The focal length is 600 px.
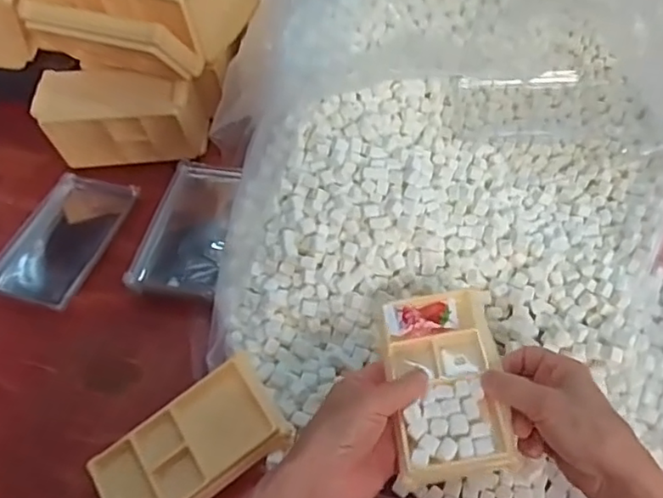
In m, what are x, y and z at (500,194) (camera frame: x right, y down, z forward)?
(0.165, -0.053, 0.555)

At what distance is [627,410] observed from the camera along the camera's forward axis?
440mm

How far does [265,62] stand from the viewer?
1.842ft

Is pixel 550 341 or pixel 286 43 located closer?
pixel 550 341

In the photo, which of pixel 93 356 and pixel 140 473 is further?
pixel 93 356

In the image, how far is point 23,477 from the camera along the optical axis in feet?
1.583

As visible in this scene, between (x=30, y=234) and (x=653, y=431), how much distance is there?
1.900 feet

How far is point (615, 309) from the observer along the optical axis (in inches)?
18.74

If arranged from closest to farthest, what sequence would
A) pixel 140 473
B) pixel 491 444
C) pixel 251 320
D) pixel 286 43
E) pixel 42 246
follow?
pixel 491 444
pixel 140 473
pixel 251 320
pixel 286 43
pixel 42 246

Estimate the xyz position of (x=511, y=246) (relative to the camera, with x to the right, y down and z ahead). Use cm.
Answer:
(16.4, -0.3, 51.8)

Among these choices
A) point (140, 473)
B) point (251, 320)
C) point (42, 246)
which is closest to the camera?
point (140, 473)

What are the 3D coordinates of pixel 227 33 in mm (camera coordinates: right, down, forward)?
(-99, -219, 624)

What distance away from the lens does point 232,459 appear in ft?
1.450

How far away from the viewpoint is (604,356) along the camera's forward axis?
45.5 centimetres

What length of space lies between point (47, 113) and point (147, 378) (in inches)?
10.64

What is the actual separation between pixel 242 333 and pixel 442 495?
0.666 ft

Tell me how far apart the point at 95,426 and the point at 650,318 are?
457 millimetres

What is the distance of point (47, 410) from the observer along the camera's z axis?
0.508m

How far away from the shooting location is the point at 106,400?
0.509 m

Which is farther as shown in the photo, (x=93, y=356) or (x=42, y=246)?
(x=42, y=246)

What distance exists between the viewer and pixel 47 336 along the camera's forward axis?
0.549 m

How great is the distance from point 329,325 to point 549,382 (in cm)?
18.7

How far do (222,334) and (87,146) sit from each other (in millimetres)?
263
